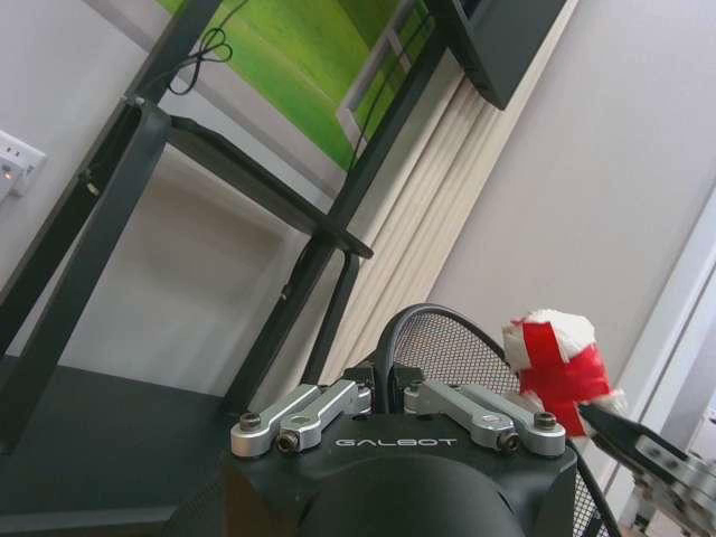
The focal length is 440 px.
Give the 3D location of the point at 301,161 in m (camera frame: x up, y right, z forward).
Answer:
(0.287, -0.148, 1.113)

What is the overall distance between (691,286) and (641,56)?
0.759m

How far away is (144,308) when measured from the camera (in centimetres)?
96.5

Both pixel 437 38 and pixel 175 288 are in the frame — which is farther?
pixel 437 38

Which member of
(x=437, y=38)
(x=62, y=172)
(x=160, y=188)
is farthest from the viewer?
(x=437, y=38)

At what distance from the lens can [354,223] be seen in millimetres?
1219

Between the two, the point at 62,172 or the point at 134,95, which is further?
the point at 62,172

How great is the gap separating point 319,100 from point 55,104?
0.561 metres

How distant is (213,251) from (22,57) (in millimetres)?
482

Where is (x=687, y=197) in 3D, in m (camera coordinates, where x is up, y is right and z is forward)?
(0.201, 0.842, 1.124)

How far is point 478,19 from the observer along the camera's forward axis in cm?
102.8

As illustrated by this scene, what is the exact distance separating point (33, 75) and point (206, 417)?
0.726 m

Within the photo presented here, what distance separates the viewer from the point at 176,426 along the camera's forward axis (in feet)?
2.871

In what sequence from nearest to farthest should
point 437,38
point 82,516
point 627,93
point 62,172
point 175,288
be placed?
point 82,516 < point 62,172 < point 175,288 < point 437,38 < point 627,93

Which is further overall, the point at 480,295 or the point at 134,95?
the point at 480,295

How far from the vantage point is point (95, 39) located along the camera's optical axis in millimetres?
756

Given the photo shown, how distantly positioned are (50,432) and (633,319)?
1233mm

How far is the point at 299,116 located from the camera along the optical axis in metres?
1.067

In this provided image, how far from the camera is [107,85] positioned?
0.788m

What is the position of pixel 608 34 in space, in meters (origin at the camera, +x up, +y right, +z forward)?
(0.784, 0.804, 1.417)

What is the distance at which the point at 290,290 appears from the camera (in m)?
1.088

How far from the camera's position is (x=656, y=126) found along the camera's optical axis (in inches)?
48.49

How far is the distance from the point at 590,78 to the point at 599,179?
0.374 meters
